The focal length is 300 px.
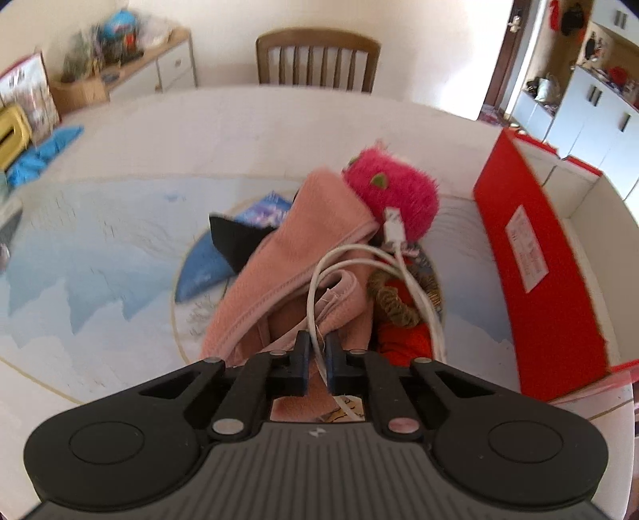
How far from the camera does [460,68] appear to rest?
0.95 m

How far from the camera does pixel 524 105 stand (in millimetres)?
2032

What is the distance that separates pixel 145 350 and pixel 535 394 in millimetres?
325

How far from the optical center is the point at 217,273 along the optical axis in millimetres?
265

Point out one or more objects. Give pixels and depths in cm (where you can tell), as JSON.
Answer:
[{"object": "white cable", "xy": [429, 315]}, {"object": "table", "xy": [248, 119], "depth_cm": 43.5}]

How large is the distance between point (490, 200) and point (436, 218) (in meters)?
0.07

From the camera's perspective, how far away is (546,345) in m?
0.18

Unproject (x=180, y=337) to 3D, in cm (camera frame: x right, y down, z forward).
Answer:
(-11.3, 5.8, 22.7)

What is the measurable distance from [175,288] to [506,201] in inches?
13.40

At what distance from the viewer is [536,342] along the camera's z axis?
7.57 inches

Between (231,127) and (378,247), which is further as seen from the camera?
(231,127)

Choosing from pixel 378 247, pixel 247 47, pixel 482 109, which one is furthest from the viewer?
pixel 482 109

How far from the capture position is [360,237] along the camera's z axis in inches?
8.58

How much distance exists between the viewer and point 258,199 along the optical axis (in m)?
0.32

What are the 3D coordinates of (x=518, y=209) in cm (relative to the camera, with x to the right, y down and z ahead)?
(19.7, -5.6, 23.9)

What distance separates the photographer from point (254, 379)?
82 mm

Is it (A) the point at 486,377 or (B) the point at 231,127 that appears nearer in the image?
(A) the point at 486,377

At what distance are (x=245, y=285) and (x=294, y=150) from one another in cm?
26.4
